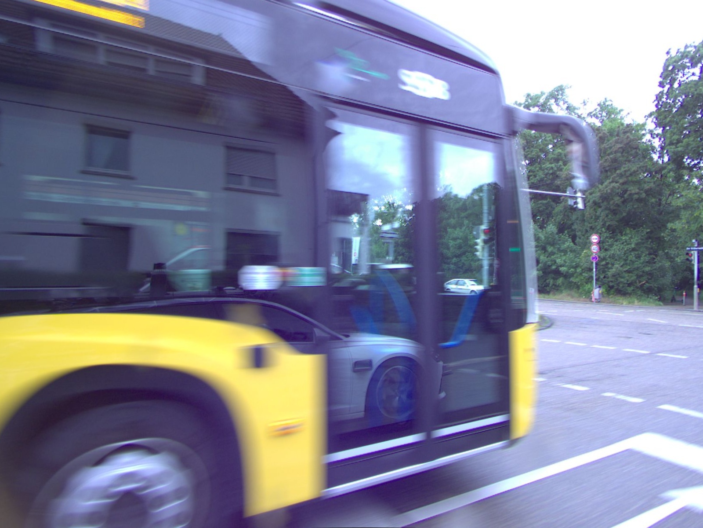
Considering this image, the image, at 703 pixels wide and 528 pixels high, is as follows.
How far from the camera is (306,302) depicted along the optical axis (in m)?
2.23

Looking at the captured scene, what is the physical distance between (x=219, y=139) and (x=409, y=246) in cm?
117

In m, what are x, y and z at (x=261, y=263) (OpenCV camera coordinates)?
(-0.43, 0.00, 2.09)

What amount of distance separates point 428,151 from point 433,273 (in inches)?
43.4

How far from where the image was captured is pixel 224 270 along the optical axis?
2.03 metres

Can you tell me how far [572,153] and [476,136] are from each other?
2.47ft

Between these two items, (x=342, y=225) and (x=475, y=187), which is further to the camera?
(x=342, y=225)

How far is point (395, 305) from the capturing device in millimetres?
2486

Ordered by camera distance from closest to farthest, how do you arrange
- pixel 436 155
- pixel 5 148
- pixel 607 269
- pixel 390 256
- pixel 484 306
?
pixel 5 148
pixel 390 256
pixel 484 306
pixel 436 155
pixel 607 269

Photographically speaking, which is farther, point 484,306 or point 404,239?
point 484,306

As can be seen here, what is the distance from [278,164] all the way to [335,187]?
253 cm

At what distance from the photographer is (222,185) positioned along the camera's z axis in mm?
3973

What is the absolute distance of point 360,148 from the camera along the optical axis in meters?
4.35

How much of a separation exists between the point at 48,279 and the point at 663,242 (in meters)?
40.5

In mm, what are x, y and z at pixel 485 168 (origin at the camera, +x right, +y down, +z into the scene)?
(929, -633, 2973)

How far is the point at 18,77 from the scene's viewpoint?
172cm

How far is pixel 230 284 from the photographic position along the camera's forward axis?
2000 mm

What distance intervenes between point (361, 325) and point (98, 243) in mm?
2079

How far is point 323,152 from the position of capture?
175 inches

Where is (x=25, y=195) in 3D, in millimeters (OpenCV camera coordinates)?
(-1193, -241, 1634)

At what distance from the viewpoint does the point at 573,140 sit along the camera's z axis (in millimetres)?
2998

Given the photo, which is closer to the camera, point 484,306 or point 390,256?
point 390,256

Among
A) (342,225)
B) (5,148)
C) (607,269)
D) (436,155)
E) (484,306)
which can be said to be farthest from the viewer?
(607,269)
